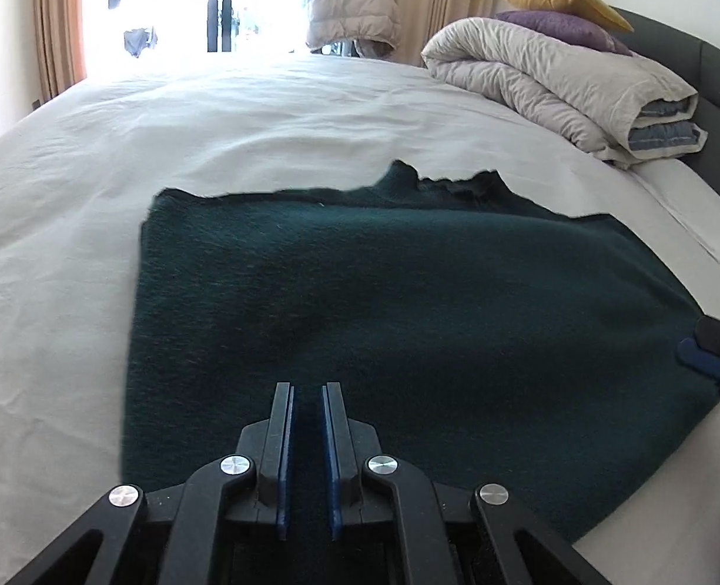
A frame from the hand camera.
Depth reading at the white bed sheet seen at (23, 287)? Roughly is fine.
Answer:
About 6 in.
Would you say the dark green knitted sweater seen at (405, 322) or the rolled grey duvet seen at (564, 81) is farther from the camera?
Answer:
The rolled grey duvet.
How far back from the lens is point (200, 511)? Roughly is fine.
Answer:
About 2 in.
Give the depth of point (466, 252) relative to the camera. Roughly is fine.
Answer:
About 9 in.
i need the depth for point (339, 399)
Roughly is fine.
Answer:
About 4 in.
